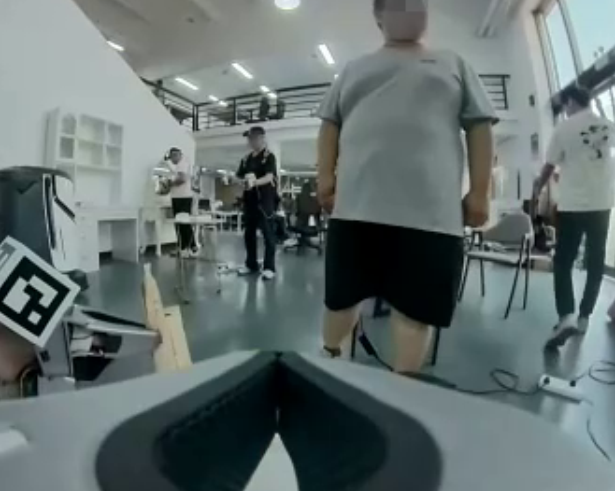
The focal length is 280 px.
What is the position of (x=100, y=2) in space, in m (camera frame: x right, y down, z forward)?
(-4.842, -5.655, 4.142)

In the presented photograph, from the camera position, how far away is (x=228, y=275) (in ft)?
10.270

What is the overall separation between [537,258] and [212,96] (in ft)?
28.524

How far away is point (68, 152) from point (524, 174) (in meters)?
7.208

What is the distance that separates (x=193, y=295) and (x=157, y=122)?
3.261 meters

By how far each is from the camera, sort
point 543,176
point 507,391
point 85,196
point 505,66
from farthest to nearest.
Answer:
point 505,66, point 543,176, point 85,196, point 507,391

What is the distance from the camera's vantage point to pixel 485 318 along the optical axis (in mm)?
1978

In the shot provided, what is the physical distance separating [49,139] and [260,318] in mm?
3088

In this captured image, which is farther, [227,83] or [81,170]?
[227,83]

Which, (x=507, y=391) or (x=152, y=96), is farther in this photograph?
(x=152, y=96)

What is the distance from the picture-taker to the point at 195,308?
6.877 feet

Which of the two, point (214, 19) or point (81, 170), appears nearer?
point (81, 170)

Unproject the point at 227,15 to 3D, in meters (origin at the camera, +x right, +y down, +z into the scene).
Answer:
(-2.017, -5.976, 5.733)

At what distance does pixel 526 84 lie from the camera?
398.8cm

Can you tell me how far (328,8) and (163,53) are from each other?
481.4 cm

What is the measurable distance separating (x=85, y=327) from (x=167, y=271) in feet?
10.430

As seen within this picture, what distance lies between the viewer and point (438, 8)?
4.600m

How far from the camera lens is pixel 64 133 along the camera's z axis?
235.7 cm

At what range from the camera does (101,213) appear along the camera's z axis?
9.115 feet

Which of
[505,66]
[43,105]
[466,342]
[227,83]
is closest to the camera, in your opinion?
[466,342]

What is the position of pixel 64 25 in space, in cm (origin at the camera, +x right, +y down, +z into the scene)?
(-291.9, -261.2, 205.5)

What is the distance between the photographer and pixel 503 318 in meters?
1.935

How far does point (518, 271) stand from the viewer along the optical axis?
1.916 meters
